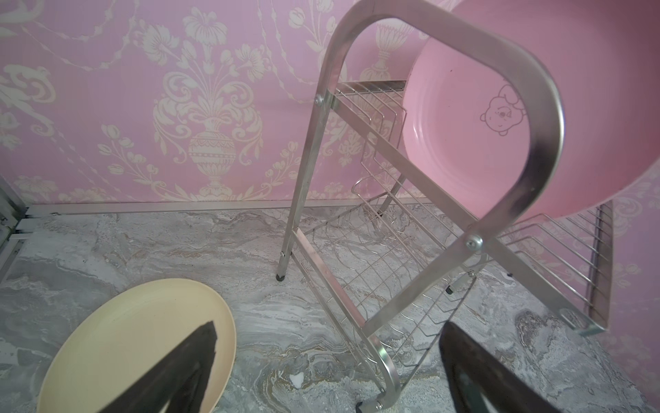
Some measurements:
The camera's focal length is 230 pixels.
To find the pink plate at (x=594, y=40) in a copy of this photo flipped top-to-bottom, should you look on the right or left?
right
Dragging the pink plate at (x=594, y=40) to the right in the image: away from the centre or toward the centre?
away from the centre
